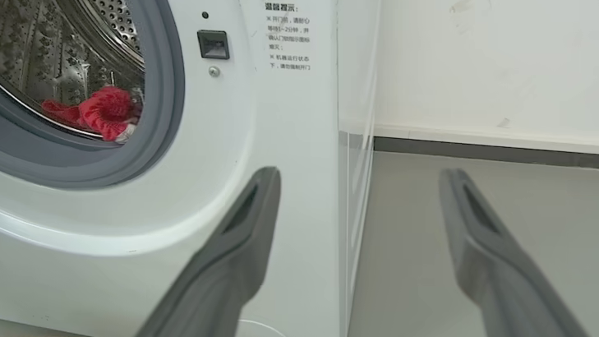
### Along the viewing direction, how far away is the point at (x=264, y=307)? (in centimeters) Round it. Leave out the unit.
49

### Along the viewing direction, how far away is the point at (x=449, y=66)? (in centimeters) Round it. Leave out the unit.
85

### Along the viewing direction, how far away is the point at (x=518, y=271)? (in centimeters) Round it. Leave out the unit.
7

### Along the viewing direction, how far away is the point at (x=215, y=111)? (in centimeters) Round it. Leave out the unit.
36

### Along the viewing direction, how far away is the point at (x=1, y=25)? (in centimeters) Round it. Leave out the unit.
61

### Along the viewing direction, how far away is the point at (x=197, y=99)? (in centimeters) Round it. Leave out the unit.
36

